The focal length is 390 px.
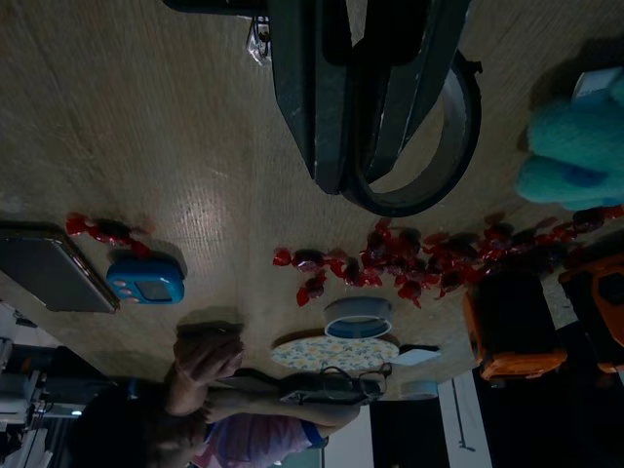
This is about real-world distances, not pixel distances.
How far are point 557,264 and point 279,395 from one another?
617 mm

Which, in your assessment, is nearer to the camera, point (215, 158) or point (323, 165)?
point (323, 165)

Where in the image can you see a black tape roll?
[429,167]

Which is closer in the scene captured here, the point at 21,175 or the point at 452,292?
the point at 21,175

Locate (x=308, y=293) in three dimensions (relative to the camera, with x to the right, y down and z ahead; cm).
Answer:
(-0.2, 5.4, 40.6)

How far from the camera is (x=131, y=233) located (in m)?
0.323

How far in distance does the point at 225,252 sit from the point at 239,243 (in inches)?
0.90

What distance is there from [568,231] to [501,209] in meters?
0.072

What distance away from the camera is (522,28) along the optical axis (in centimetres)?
16.4

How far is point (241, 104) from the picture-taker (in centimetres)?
20.1

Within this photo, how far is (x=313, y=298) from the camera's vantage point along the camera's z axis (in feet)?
1.416

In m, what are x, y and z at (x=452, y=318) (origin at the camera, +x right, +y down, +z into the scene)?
(0.179, 0.096, 0.488)

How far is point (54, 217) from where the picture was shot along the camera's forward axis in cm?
30.5

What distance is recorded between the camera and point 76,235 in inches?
12.59

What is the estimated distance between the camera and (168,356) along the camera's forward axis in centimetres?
67.5

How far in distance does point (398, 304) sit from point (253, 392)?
0.484 metres

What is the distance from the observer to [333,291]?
0.414 m

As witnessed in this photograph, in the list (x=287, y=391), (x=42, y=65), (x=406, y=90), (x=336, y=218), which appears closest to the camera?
(x=406, y=90)
